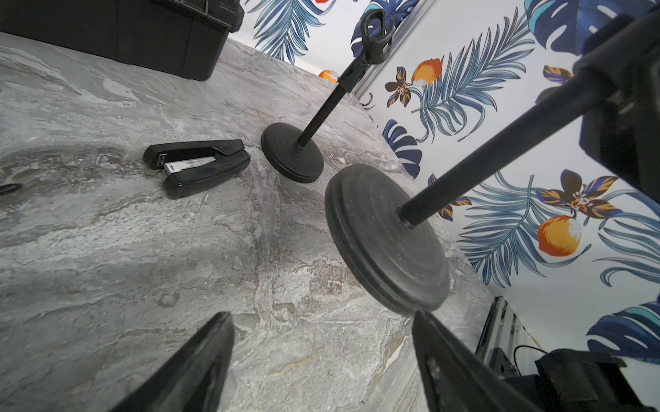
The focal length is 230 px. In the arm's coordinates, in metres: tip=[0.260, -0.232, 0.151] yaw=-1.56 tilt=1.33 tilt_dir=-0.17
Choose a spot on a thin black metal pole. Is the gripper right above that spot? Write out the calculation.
Thin black metal pole: pixel (590, 88)
Spot straight below the gripper: (218, 382)
Error right in the image ~ 0.057 m
Error up in the image ~ 0.068 m
Image right, in the arm's axes = (cos(yaw), sin(yaw)) = (cos(-1.56), sin(-1.56)) = (0.011, -1.000)
Image up, in the arm's axes = (-sin(yaw), cos(yaw)) = (1.000, 0.011)
Move = error right * image right + error up * image up = 0.057 * (0.011, -1.000) + 0.068 * (1.000, 0.011) = (0.069, -0.056) m
Target = tip + move = (0.260, -0.232) + (0.069, -0.056) = (0.329, -0.288) m
Length of the move = sqrt(0.069**2 + (-0.056)**2) = 0.089 m
Lined up (within 0.02 m)? 0.089 >= 0.02, so no
